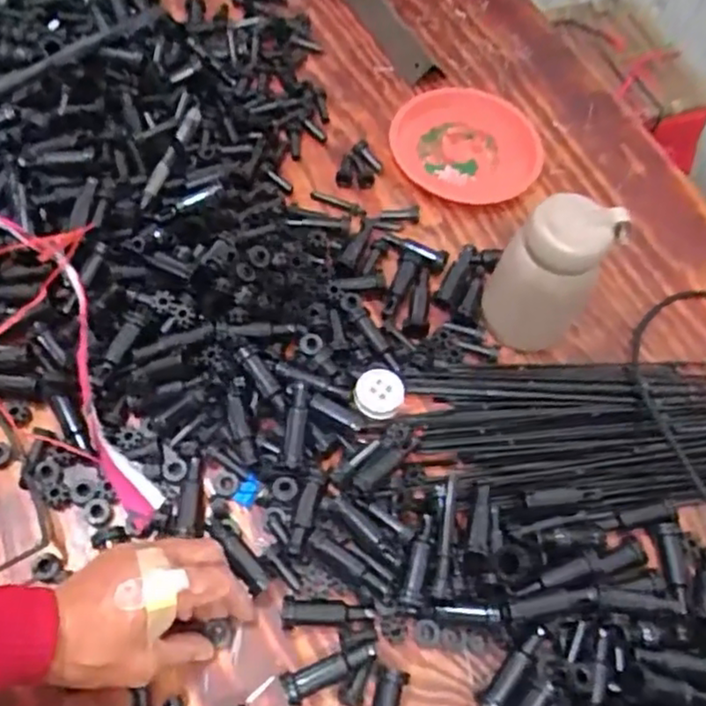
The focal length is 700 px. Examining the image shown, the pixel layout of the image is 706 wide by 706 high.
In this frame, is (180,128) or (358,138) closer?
(180,128)

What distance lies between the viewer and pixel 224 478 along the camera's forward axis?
54.9 cm

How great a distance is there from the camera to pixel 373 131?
0.777 m

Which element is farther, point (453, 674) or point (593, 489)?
point (593, 489)

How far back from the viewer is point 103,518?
0.526 meters

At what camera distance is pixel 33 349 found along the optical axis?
593mm

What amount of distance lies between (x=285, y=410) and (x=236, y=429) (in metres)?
0.043

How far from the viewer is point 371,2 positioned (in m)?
0.883

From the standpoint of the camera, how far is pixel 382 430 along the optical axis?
57.3 cm

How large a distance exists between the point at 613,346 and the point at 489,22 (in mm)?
485

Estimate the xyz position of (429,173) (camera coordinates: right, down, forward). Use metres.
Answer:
(0.083, -0.195, 0.762)

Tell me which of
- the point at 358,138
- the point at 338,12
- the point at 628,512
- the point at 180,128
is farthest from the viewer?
the point at 338,12

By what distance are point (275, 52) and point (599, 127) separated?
392 mm

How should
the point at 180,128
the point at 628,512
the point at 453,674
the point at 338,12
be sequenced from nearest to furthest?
the point at 453,674 < the point at 628,512 < the point at 180,128 < the point at 338,12

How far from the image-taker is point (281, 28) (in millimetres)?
828

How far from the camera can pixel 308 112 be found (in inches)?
30.22

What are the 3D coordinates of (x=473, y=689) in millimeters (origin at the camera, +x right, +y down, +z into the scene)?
(86, 240, 499)

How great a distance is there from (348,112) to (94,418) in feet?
1.476

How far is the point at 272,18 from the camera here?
0.847 meters

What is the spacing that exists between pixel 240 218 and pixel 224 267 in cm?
7.3

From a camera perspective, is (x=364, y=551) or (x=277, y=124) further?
(x=277, y=124)

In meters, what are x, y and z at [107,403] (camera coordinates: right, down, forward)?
(-0.198, 0.041, 0.565)

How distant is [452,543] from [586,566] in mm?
100
